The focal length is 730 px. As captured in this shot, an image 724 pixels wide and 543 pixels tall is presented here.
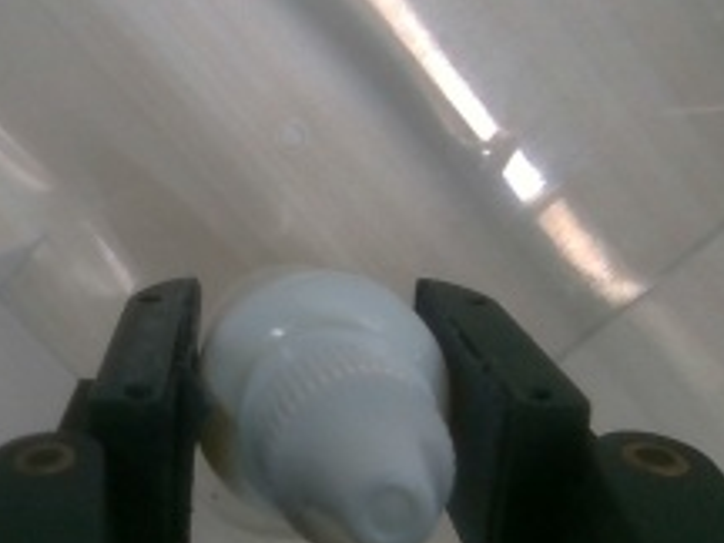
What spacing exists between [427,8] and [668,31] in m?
0.046

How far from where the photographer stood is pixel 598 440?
0.253 ft

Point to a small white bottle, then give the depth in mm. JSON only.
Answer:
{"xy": [326, 434], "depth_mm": 73}

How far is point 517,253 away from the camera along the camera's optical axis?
6.19 inches

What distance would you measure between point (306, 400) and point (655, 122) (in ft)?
0.360

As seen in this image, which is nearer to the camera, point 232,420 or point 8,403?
point 232,420

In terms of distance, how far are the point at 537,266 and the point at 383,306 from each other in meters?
0.075

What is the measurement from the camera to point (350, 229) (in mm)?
151

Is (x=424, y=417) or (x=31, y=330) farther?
(x=31, y=330)

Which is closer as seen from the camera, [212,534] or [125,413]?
[125,413]

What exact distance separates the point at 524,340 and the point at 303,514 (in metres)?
0.035

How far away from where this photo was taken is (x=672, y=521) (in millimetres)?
66

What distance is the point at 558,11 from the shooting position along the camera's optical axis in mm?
148

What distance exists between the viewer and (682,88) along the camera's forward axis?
0.155m

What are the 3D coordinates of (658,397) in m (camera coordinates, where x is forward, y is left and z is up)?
(0.169, -0.062, -0.027)

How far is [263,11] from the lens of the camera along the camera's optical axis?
14.0cm

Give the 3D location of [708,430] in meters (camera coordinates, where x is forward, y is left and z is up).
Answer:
(0.172, -0.074, -0.035)

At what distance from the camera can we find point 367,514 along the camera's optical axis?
71mm
